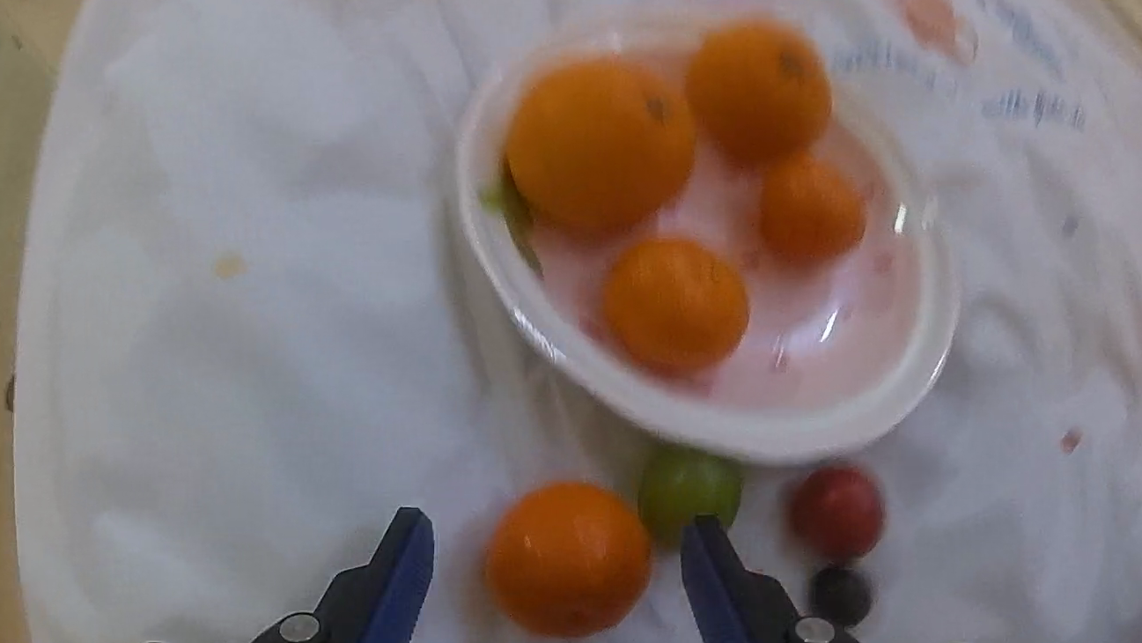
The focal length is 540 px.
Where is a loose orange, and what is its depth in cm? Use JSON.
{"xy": [568, 559], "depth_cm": 12.1}
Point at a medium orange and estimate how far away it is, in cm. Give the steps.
Location: (676, 315)
Edge pixels: (606, 274), (739, 340)
Size in the image = √((739 − 606)² + (340 − 274)²) = 148 px
Actual size ≈ 4.4 cm
Depth = focal length × actual size ÷ size in the image = 540 × 4.4 ÷ 148 = 16.1 cm
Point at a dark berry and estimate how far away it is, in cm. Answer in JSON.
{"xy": [841, 594], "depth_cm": 15.1}
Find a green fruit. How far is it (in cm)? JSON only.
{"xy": [689, 496], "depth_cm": 14.4}
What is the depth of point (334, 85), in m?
0.174
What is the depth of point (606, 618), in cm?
12.4
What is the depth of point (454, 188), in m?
0.174
